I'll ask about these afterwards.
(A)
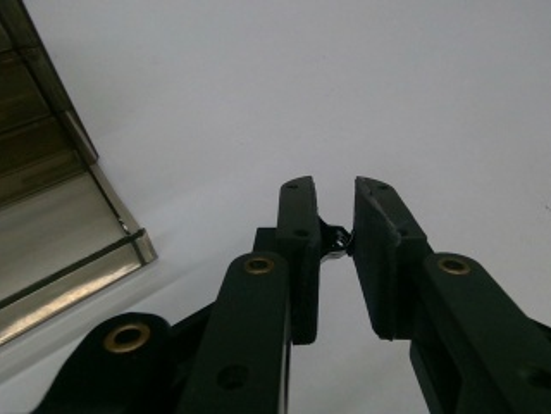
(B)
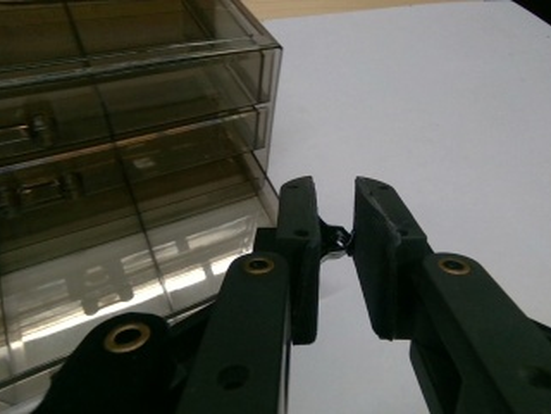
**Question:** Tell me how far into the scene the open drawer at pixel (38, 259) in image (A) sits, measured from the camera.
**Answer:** 7.1in from the camera.

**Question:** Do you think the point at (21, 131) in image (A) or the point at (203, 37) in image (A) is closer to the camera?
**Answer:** That would be the point at (21, 131) in image (A).

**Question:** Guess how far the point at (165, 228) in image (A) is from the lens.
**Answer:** It's 7.6in away.

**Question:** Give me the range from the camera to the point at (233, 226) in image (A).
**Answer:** Estimated at 7.8in.

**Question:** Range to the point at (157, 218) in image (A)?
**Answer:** The camera is 7.8in from the point at (157, 218) in image (A).

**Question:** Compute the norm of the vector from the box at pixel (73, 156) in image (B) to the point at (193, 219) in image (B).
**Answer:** It comes to 3.1in.

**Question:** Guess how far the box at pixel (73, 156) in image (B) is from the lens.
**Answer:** 6.7in or so.

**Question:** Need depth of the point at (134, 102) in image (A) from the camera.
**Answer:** The depth is 9.5in.

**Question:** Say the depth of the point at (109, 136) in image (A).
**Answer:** 8.8in.

